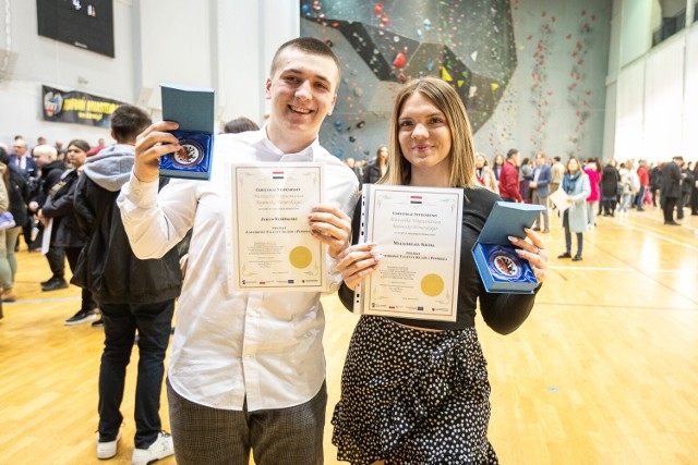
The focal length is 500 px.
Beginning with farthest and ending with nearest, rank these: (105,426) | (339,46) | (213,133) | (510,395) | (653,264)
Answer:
(339,46), (653,264), (510,395), (105,426), (213,133)

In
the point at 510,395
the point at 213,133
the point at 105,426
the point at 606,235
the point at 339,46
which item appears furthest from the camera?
the point at 339,46

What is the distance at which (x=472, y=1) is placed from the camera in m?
18.5

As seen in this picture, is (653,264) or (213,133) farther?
(653,264)

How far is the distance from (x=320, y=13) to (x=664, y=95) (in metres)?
12.0

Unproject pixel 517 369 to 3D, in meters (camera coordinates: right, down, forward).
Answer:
(1.26, 1.03, 3.77)

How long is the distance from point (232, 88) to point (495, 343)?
1234cm

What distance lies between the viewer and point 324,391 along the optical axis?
156cm

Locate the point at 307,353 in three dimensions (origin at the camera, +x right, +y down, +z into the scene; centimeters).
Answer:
(-12, 35, 145)

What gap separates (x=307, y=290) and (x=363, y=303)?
0.18 m

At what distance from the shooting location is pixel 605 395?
3338 mm

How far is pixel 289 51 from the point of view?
1.46 metres

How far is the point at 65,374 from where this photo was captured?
11.9 feet

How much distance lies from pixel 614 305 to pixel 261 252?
5.24 meters

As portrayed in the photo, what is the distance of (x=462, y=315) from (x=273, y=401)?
612mm

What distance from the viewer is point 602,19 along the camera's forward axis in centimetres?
1992

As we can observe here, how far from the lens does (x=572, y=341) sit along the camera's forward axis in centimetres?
438

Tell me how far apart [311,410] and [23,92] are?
9605 mm

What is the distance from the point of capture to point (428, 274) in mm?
1414

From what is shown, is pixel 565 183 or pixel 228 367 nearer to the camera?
pixel 228 367

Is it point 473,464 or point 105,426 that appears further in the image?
point 105,426

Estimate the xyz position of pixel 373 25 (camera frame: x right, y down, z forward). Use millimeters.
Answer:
(876, -7401, 17969)

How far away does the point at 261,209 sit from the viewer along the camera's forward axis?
4.32ft
